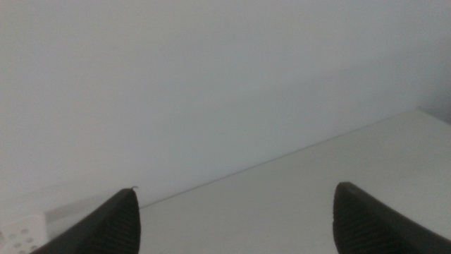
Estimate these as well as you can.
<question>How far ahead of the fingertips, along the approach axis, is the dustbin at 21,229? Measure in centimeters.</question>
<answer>~26.4 cm.</answer>
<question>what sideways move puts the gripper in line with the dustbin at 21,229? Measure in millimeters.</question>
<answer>287 mm left.</answer>
